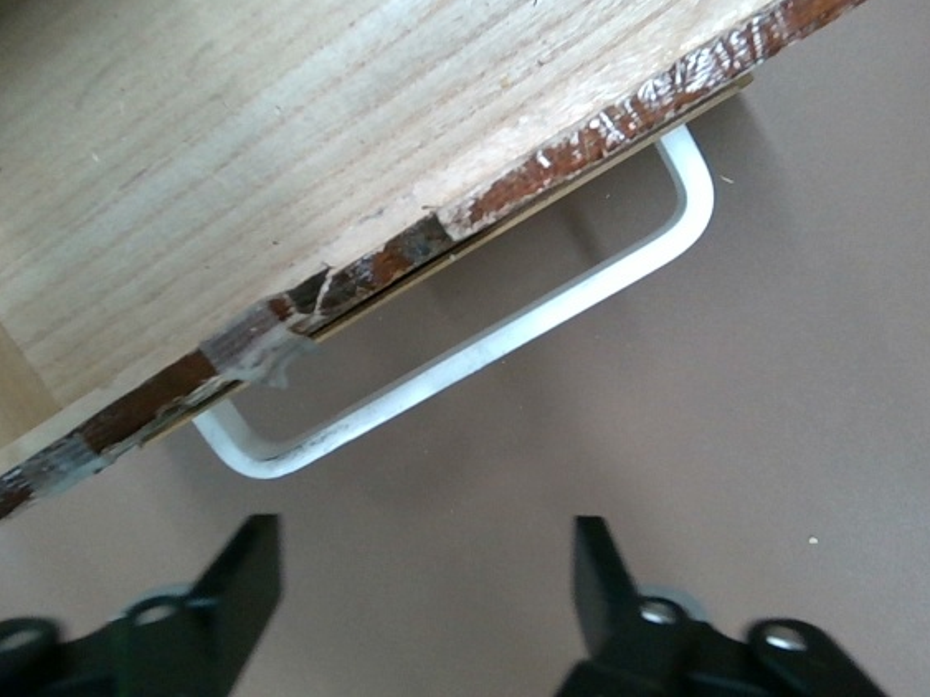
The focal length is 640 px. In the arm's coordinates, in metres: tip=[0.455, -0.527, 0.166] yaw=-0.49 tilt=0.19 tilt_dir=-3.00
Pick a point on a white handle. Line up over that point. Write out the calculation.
White handle: pixel (240, 448)
Going straight down, the gripper lands at: (498, 361)
Error right in the image ≈ -0.072 m
Error up in the image ≈ 0.008 m (as if seen from straight overhead; perspective puts the point's pixel below the landing spot)
Image right, in the arm's axes = (cos(yaw), sin(yaw)) = (cos(-0.49), sin(-0.49)) = (0.882, -0.471)
Image up, in the arm's axes = (-sin(yaw), cos(yaw)) = (0.471, 0.882)
Move = error right * image right + error up * image up = -0.072 * (0.882, -0.471) + 0.008 * (0.471, 0.882) = (-0.060, 0.041) m
Target = tip + move = (0.455, -0.527) + (-0.060, 0.041) = (0.395, -0.486) m
Length of the move = sqrt((-0.060)^2 + 0.041^2) = 0.073 m
Lined up to begin with (within 0.02 m)? 0.073 >= 0.02, so no
